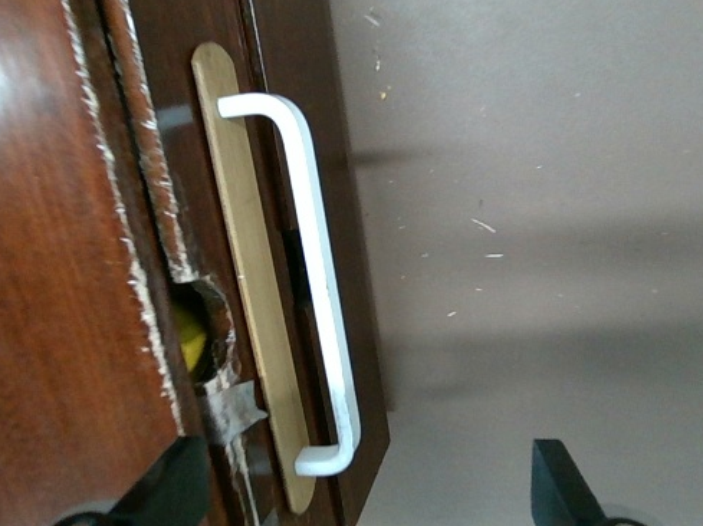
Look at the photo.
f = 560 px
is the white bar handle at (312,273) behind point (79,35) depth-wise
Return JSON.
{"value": true}
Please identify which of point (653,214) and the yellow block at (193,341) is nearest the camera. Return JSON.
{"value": "yellow block at (193,341)"}
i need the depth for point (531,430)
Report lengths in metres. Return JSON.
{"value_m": 0.385}
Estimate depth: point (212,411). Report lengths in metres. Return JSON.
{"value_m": 0.203}
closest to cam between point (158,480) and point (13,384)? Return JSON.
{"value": "point (158,480)"}
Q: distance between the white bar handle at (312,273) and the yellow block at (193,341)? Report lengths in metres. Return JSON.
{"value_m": 0.052}
